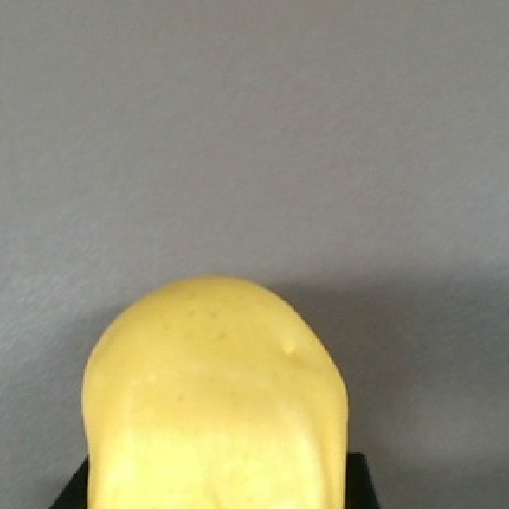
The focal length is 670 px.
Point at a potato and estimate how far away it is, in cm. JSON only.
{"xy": [215, 399], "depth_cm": 12.2}
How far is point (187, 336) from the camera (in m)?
0.127
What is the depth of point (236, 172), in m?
0.172
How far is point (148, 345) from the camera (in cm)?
12.7
